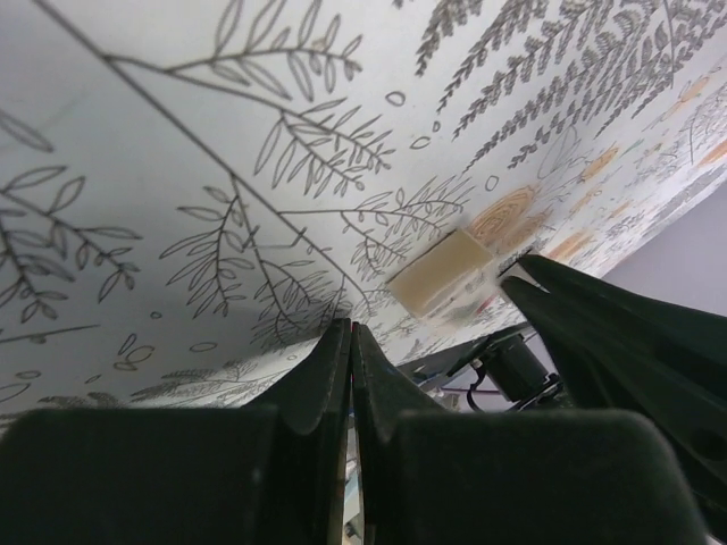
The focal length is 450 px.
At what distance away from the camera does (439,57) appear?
0.072 metres

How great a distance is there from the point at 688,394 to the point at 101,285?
162mm

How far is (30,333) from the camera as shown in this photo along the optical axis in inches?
2.72

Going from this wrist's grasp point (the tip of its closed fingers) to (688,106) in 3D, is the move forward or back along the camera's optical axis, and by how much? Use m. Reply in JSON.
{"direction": "forward", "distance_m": 0.034}

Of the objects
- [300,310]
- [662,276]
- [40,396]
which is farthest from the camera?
[662,276]

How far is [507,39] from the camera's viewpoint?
0.257 ft

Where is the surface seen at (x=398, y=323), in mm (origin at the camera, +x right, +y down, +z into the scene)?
(19, 20, 195)

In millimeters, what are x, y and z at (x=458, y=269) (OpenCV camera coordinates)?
(32, -2, 138)

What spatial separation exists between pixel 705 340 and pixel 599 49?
0.324 ft

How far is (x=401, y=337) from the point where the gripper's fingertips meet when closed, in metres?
0.077

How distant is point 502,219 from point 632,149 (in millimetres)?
77

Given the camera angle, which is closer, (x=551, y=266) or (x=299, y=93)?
(x=299, y=93)

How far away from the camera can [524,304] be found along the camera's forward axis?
0.175 meters

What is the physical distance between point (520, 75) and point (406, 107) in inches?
1.21

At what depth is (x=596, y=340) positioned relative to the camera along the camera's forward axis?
0.507 feet

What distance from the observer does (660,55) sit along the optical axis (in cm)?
12.4

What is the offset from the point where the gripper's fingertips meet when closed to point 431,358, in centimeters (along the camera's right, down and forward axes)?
(6.3, 4.8, 21.1)

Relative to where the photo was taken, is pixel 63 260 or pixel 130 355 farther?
pixel 130 355

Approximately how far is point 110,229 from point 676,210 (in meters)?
0.639

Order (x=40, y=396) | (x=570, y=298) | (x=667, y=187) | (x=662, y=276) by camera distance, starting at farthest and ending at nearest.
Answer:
(x=662, y=276) → (x=667, y=187) → (x=570, y=298) → (x=40, y=396)

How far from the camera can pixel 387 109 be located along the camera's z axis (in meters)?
0.075

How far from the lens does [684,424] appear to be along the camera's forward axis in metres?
0.135

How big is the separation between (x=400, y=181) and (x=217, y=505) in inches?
3.13

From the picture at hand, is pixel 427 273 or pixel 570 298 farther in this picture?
pixel 570 298

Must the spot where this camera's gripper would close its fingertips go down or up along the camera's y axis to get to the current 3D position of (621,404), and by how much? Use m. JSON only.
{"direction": "down", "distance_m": 0.028}

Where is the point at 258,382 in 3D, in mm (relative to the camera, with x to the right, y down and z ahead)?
(-33, 36, 151)

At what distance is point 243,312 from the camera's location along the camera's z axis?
0.343 ft
